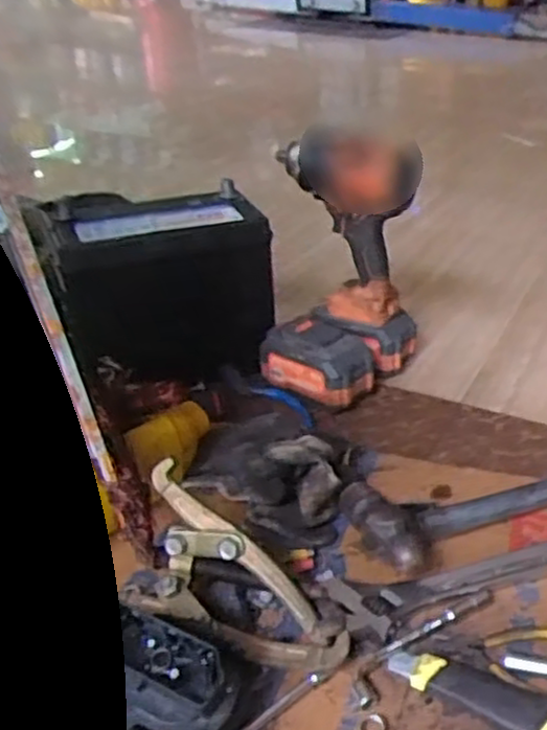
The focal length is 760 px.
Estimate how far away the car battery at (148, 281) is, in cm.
90.2
